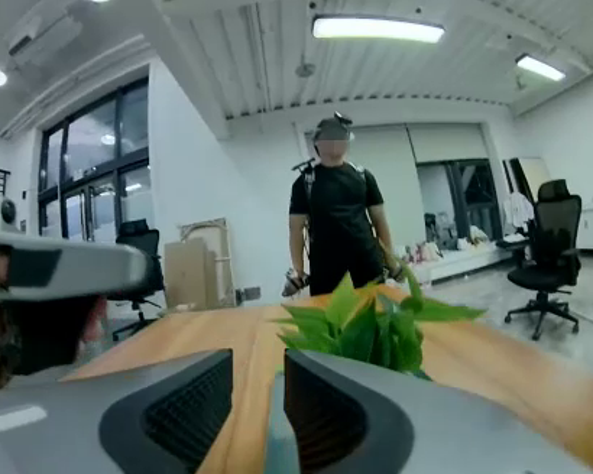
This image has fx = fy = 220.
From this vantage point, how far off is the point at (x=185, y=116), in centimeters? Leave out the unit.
291.1
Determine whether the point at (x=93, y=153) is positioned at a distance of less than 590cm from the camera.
Yep.
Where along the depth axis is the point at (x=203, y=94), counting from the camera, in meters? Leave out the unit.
1.964
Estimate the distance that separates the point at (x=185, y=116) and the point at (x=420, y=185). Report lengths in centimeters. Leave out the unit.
398.4
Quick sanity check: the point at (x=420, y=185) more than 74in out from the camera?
Yep.
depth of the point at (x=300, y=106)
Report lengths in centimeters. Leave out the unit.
299.8
